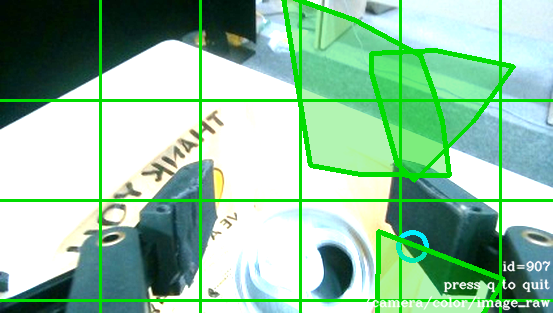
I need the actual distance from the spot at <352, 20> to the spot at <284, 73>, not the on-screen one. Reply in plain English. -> That's roughly 2.3 feet.
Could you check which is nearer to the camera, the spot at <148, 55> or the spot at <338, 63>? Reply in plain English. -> I'd say the spot at <148, 55>.
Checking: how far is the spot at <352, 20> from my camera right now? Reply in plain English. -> I'd say 6.0 feet.
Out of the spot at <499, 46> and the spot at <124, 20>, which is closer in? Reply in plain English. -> The spot at <124, 20> is in front.
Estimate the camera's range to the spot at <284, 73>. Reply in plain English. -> I'd say 5.0 feet.
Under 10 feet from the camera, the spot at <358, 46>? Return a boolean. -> true
